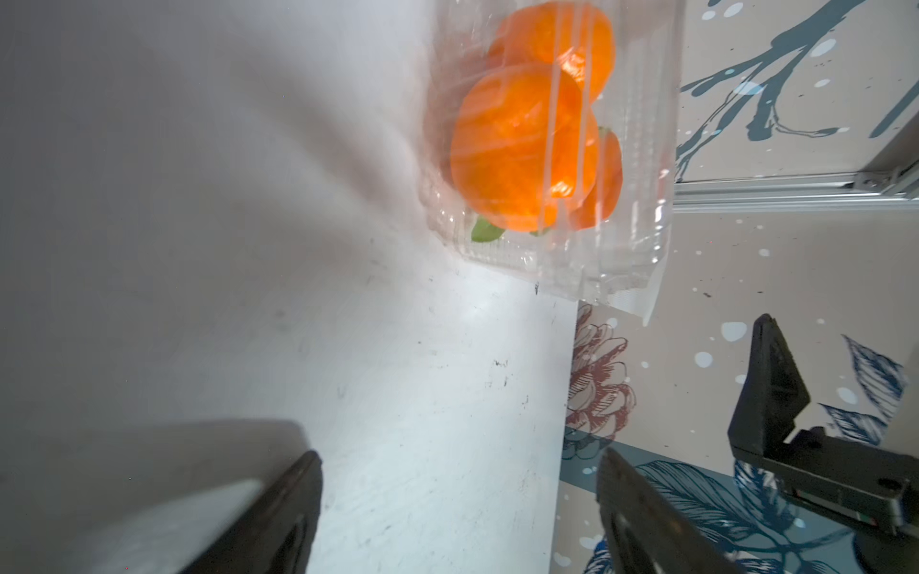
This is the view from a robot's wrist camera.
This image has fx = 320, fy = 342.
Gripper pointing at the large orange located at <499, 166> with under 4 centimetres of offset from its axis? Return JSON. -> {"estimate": false}
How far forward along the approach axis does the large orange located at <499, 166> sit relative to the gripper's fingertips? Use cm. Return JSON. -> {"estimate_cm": 7}
